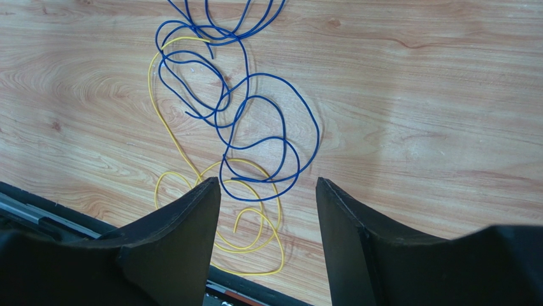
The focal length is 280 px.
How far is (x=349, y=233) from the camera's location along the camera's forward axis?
84 millimetres

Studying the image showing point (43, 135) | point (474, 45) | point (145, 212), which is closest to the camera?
point (474, 45)

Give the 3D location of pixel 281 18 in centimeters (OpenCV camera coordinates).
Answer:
(1.1, -11.2, 23.1)

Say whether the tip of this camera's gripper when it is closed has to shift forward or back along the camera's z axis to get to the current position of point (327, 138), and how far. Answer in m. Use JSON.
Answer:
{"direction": "forward", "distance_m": 0.087}

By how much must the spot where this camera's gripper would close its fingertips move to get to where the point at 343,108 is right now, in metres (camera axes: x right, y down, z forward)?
(0.063, -0.053, 0.078)

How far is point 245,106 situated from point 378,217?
0.622 ft

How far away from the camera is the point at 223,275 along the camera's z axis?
0.31 meters

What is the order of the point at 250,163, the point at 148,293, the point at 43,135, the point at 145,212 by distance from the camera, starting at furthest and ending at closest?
1. the point at 43,135
2. the point at 145,212
3. the point at 250,163
4. the point at 148,293

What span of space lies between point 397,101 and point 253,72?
124 millimetres

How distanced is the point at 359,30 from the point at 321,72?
4.2cm

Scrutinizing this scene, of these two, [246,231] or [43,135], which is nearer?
[246,231]

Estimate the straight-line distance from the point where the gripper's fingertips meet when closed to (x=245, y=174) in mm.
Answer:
125

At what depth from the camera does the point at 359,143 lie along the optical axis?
8.96 inches

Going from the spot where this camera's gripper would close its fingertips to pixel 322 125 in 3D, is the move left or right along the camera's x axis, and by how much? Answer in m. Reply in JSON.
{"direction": "right", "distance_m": 0.047}

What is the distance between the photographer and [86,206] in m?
0.37

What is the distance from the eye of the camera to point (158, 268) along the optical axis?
67 millimetres

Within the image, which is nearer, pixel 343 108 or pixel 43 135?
pixel 343 108

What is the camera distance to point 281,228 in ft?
0.88

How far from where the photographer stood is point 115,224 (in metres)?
0.36

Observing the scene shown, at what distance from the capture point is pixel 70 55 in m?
0.33

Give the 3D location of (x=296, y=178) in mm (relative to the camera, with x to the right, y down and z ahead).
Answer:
(23, 23, 231)

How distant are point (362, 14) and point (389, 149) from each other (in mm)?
107

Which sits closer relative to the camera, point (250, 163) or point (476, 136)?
point (476, 136)

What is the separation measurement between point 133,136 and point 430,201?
308mm

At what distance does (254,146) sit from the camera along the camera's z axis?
26.3 cm

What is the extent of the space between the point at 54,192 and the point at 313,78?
1.325ft

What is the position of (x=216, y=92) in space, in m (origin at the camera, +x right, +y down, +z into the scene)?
(-0.051, -0.057, 0.267)
